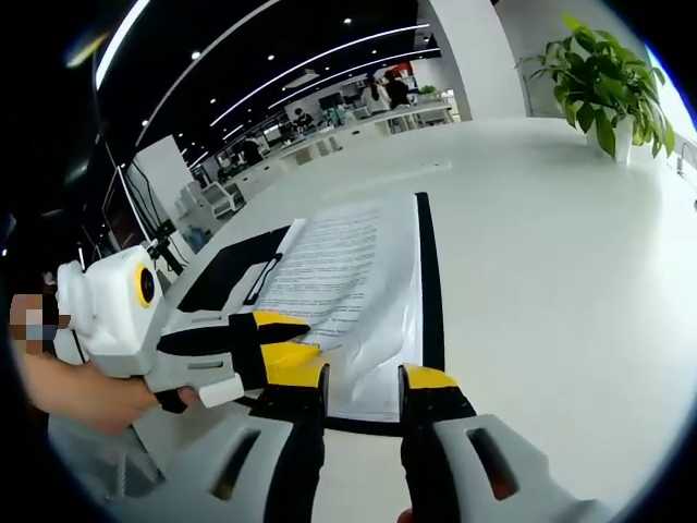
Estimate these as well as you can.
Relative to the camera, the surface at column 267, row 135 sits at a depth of 185.5 in.
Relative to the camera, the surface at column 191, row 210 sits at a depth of 118.9 in.
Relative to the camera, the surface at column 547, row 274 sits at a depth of 5.9 in.
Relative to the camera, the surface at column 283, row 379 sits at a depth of 3.4 in.
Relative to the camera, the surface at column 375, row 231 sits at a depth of 11.1 in.
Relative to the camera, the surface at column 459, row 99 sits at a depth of 80.8 in.
